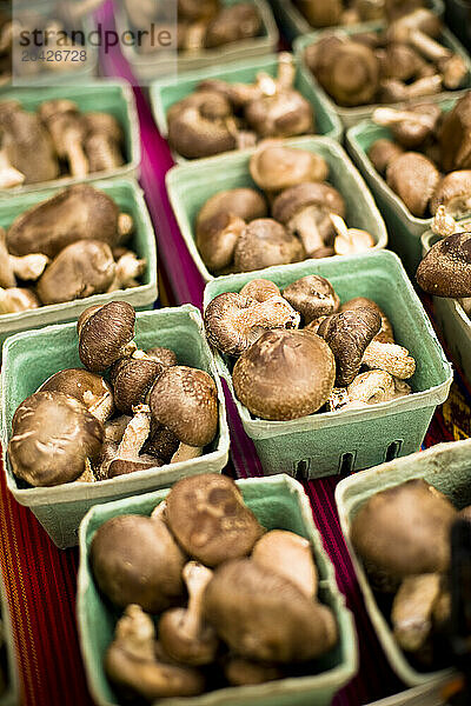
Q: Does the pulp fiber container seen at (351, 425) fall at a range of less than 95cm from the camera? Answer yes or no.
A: yes
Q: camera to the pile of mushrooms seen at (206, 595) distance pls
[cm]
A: 42.3cm
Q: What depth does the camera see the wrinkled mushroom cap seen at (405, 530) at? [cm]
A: 44.2cm
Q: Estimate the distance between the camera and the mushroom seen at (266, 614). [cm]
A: 40.6cm
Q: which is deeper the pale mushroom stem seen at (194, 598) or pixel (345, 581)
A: pixel (345, 581)
